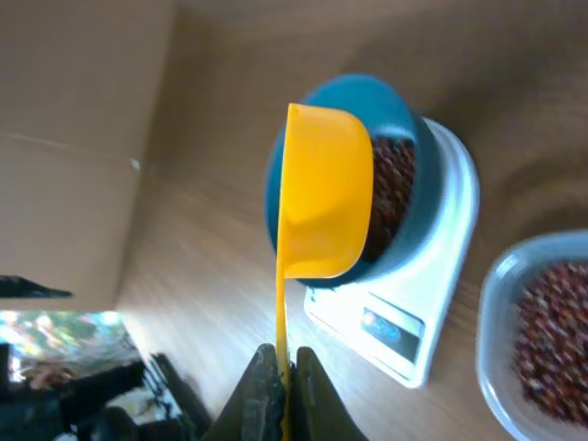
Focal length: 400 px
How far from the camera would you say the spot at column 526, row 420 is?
22.3 cm
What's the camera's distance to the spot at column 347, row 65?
46.5 cm
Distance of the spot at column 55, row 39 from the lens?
84.8 cm
